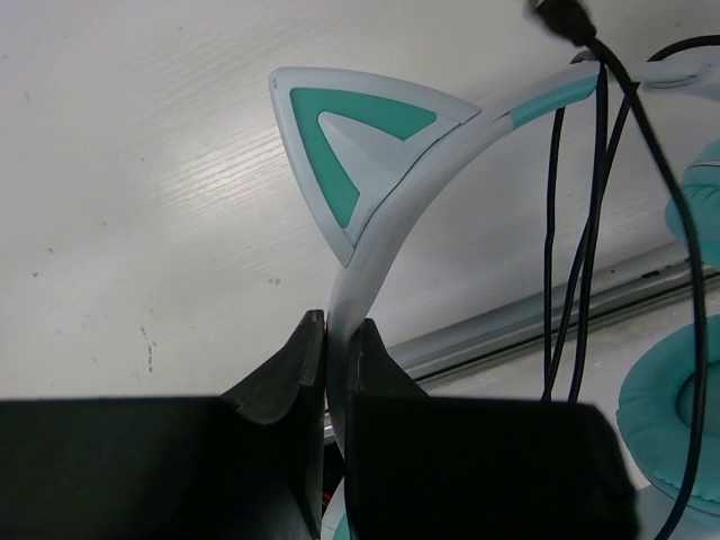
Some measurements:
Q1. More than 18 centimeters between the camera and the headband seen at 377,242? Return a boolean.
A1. false

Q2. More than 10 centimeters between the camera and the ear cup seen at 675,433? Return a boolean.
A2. true

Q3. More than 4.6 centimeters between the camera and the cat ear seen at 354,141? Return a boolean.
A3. true

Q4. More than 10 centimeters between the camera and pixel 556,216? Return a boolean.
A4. true

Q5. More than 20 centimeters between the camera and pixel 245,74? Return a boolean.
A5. true

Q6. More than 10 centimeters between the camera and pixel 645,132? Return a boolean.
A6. true

